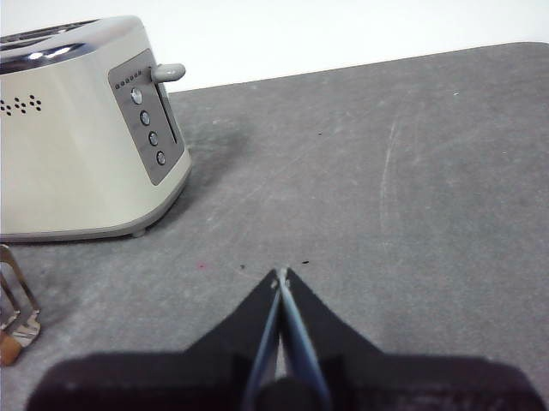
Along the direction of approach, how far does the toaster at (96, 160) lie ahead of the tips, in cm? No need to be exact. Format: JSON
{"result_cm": 21}

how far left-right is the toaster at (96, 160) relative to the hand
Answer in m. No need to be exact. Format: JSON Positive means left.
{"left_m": 0.16}

